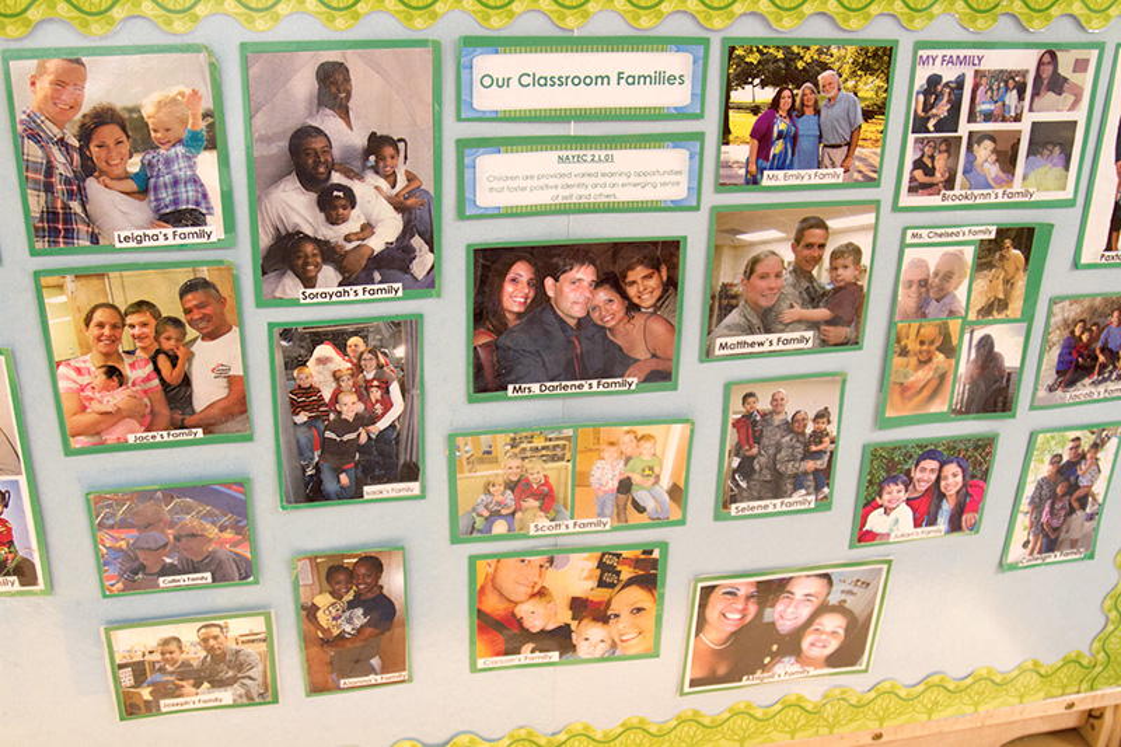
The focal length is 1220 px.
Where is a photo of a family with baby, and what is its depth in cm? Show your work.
Location: (344, 166)
Opposite edges: (335, 45), (349, 297)
Size in pixels = sqrt((349 - 335)^2 + (297 - 45)^2) = 252 px
Actual size ≈ 24.0 cm
Depth = focal length * actual size / size in pixels = 1220 * 24.0 / 252 = 116.2 cm
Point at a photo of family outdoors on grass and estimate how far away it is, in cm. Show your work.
Location: (805, 114)
Opposite edges: (723, 135), (887, 93)
Size in pixels = sqrt((887 - 723)^2 + (135 - 93)^2) = 169 px
Actual size ≈ 16.9 cm
Depth = focal length * actual size / size in pixels = 1220 * 16.9 / 169 = 122.0 cm
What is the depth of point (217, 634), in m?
1.31
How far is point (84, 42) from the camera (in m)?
1.09
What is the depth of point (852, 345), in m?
1.32
